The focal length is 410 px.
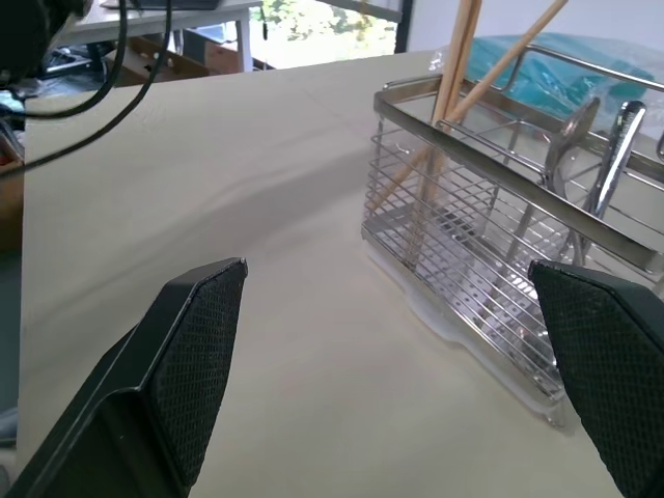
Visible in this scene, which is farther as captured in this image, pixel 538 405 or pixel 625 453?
pixel 538 405

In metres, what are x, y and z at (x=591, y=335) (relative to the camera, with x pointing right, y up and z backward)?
(0.050, -0.016, -0.077)

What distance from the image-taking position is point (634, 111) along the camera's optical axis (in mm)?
217

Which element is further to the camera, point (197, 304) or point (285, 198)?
point (285, 198)

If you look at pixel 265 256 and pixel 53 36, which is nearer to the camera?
pixel 53 36

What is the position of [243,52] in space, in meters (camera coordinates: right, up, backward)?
(-0.260, 0.612, -1.259)

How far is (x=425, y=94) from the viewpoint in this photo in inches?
12.27

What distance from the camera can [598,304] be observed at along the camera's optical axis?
76 mm

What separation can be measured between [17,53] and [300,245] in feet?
0.757

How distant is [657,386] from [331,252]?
0.999ft

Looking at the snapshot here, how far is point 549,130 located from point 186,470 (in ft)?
0.916

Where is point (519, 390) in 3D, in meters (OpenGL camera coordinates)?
(0.126, -0.093, -0.266)

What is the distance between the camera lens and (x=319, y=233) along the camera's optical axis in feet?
1.246

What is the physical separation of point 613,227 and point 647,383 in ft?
0.438

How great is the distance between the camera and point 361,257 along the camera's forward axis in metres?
0.358

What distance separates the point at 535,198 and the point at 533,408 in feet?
0.465

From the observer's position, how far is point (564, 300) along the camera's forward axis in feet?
0.285

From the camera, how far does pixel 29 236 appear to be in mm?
360

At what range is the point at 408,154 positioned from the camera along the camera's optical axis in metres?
0.274

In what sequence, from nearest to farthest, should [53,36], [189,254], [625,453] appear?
[625,453]
[53,36]
[189,254]

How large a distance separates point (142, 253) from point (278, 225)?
0.121 metres

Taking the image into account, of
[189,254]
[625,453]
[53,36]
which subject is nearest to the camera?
[625,453]

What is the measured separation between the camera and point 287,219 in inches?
15.46
